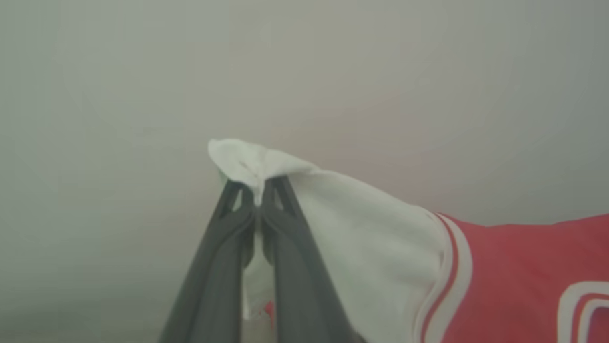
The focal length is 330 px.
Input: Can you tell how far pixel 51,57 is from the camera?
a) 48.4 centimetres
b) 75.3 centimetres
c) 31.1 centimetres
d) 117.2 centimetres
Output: c) 31.1 centimetres
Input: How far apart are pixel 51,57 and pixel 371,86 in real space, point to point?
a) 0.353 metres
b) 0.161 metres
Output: a) 0.353 metres
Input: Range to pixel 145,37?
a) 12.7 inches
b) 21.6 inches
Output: a) 12.7 inches
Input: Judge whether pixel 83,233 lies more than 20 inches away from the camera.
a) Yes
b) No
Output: b) No
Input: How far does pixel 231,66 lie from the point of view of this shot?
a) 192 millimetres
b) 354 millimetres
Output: b) 354 millimetres
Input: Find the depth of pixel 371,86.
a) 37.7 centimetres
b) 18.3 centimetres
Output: a) 37.7 centimetres
